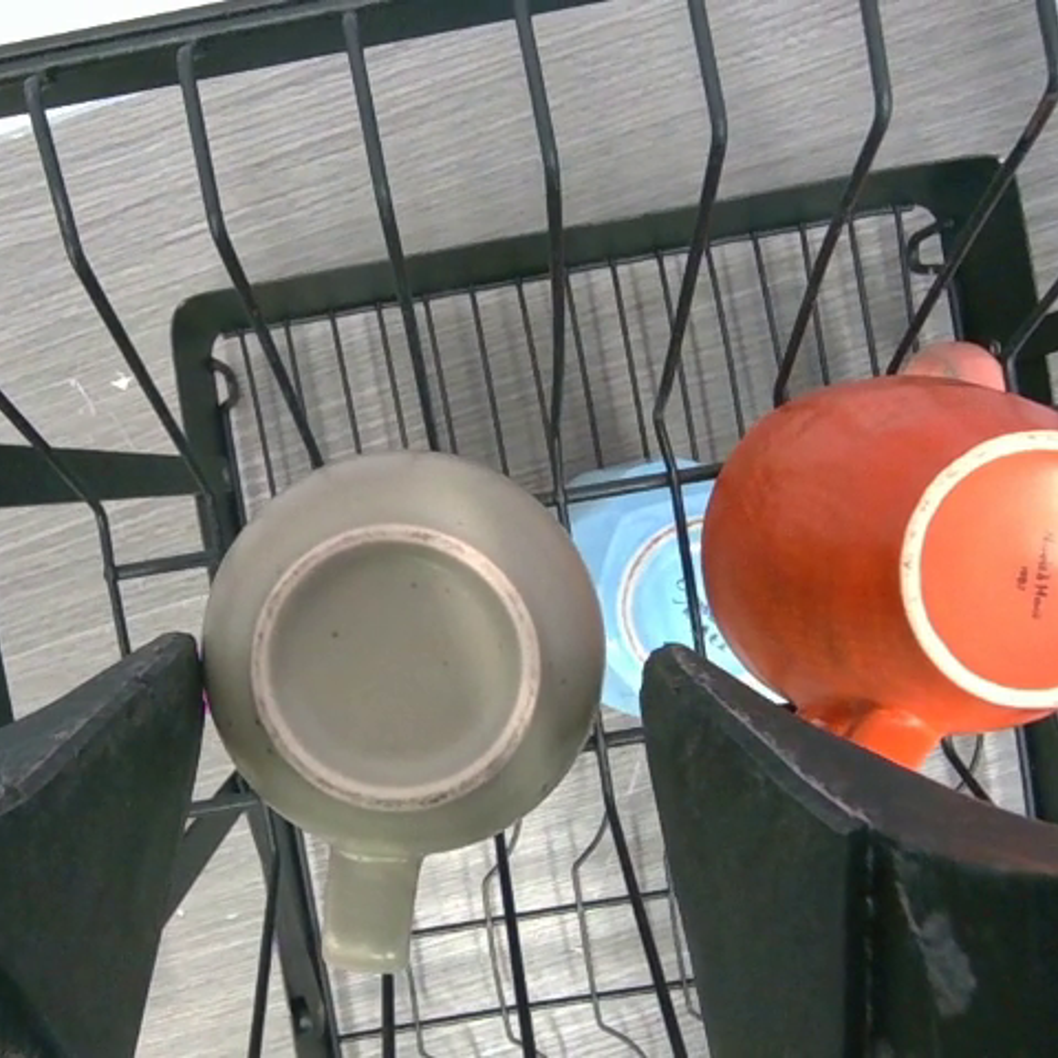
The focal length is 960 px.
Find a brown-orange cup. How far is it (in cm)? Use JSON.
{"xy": [940, 541], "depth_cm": 13.1}
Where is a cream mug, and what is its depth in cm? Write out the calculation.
Pixel: (400, 618)
Edges: (317, 473), (490, 835)
Span in the image = √((490 - 317)² + (835 - 473)²) = 401 px
True span ≈ 5.5 cm
Distance from the camera = focal length · true span / span in the image = 960 · 5.5 / 401 = 13.2 cm
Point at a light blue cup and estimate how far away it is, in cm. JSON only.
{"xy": [627, 523], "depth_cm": 25.4}
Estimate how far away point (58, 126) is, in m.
0.379
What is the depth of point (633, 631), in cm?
24.9
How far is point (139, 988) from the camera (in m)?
0.116
